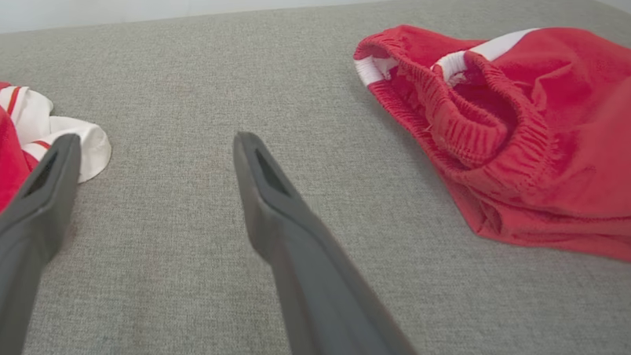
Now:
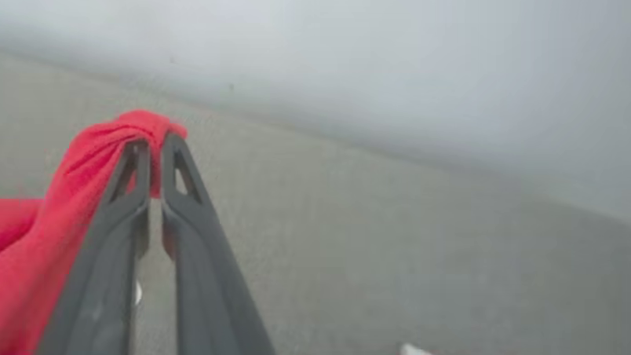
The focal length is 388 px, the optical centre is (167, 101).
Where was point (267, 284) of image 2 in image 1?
[234, 57]
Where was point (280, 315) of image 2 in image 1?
[252, 67]
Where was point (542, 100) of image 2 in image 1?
out of view
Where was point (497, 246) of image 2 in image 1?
[408, 1]
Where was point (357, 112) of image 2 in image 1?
out of view
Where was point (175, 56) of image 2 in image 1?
[107, 2]
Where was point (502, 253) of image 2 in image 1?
[414, 3]
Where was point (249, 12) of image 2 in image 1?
out of view
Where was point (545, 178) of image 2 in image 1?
out of view
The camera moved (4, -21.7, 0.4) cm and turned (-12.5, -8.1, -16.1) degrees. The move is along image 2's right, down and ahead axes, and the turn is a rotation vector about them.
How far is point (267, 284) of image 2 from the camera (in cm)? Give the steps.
Same point in image 1: (234, 57)
Lens distortion: small
Without the rotation = (234, 57) rotated by (12.5, 8.1, 16.1) degrees = (319, -4)
Disparity in y = -4 - 284 = -288 px
Pixels from centre = -4 - 101 = -105 px
Depth = (focal length · move down - pixels from centre · move ahead) / disparity = (388 · (-21.7) - (-105) · 0.4) / (-288) = (-8419.6 - (-42)) / (-288) = -8377.6 / (-288) = 29.1 cm
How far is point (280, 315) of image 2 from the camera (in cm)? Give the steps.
Same point in image 1: (252, 67)
Lens distortion: small
Without the rotation = (252, 67) rotated by (12.5, 8.1, 16.1) degrees = (335, 12)
Disparity in y = 12 - 315 = -303 px
Pixels from centre = 12 - 101 = -89 px
Depth = (focal length · move down - pixels from centre · move ahead) / disparity = (388 · (-21.7) - (-89) · 0.4) / (-303) = (-8419.6 - (-35.6)) / (-303) = -8384 / (-303) = 27.7 cm
